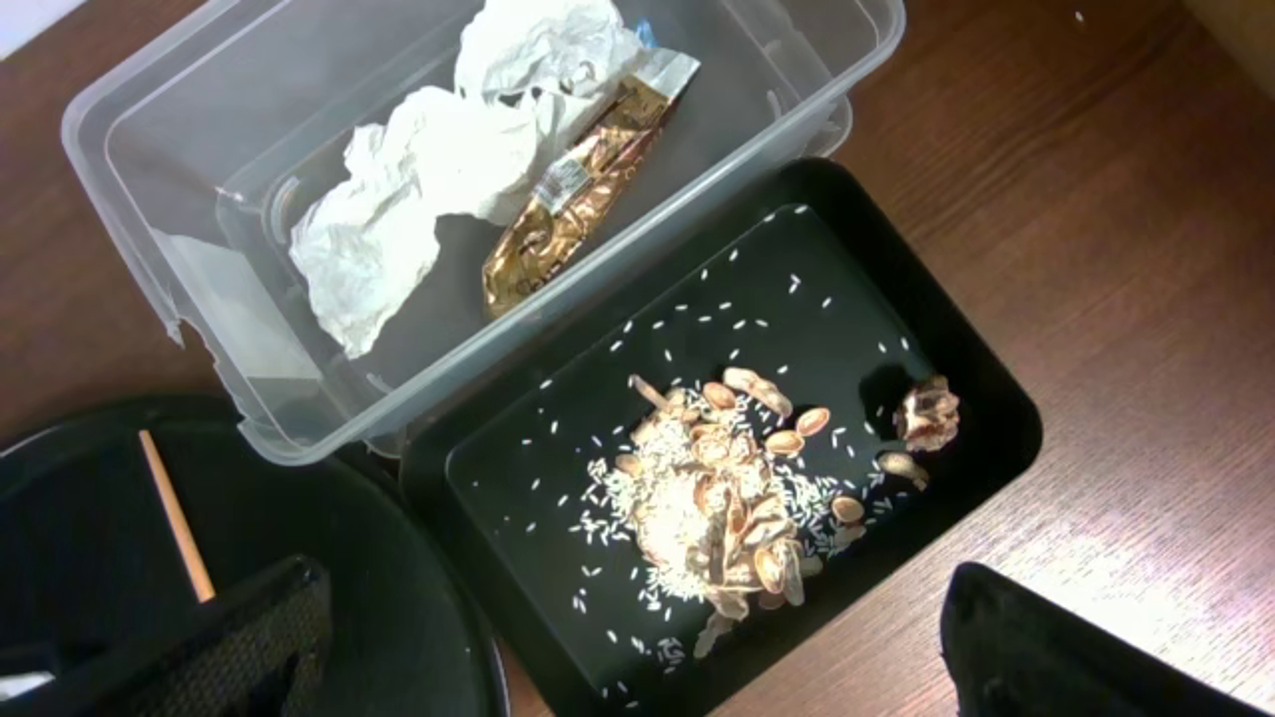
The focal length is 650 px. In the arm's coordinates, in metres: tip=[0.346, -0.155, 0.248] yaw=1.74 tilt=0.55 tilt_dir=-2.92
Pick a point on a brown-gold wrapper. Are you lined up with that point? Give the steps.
Brown-gold wrapper: at (568, 190)
Spot straight below the gripper: (647, 478)
Gap right in the picture ≈ -0.042 m
Gap up in the picture ≈ 0.149 m
Picture right, in the arm's axes = (cos(yaw), sin(yaw)) = (cos(1.74), sin(1.74)) = (-0.168, 0.986)
Picture up, in the arm's axes = (-sin(yaw), cos(yaw)) = (-0.986, -0.168)
Move = gap right · picture right + gap up · picture up = -0.042 · (-0.168, 0.986) + 0.149 · (-0.986, -0.168) = (-0.140, -0.066) m
New position = tip + move = (0.346, -0.155) + (-0.140, -0.066) = (0.206, -0.221) m
Length of the move = √((-0.140)² + (-0.066)²) = 0.155 m
Lined up (within 0.02 m)? 0.155 ≥ 0.02, so no
